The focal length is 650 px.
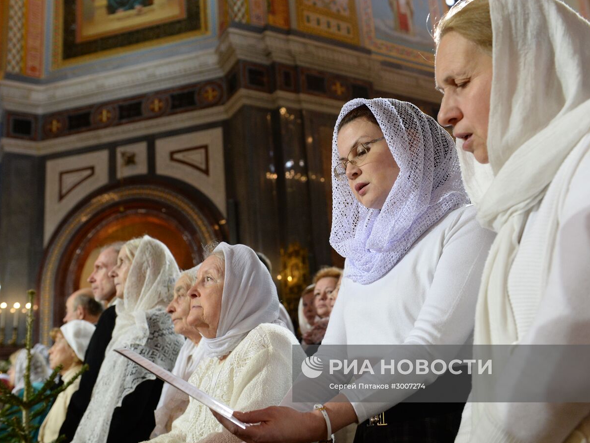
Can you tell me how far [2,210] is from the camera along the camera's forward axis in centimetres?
894

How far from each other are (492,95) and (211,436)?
150cm

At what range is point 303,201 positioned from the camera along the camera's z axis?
26.3 ft

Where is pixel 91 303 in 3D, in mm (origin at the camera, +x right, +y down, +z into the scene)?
(-1468, 593, 4714)

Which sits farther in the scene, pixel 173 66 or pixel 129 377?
pixel 173 66

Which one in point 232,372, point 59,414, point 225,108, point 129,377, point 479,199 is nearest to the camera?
point 479,199

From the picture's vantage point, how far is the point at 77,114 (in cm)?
942

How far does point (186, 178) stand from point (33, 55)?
3.16 meters

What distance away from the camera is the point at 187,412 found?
256 centimetres

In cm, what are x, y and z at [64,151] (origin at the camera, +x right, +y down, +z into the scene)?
(-327, -100, 930)

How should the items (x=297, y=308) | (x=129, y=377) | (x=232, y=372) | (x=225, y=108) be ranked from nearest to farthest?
(x=232, y=372) < (x=129, y=377) < (x=297, y=308) < (x=225, y=108)

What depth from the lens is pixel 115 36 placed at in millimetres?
9749

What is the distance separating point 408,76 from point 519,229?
8672 mm

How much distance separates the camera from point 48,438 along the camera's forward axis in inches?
159

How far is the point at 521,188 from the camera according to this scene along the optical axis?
1141 mm

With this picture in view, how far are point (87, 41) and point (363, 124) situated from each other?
29.1 feet

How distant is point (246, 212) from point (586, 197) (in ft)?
23.6

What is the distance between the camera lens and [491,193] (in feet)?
3.94

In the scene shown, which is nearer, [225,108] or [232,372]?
[232,372]

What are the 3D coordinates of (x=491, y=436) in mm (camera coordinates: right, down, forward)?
(312, 339, 1035)

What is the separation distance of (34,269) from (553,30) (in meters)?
8.72

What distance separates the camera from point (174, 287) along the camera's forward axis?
3416mm
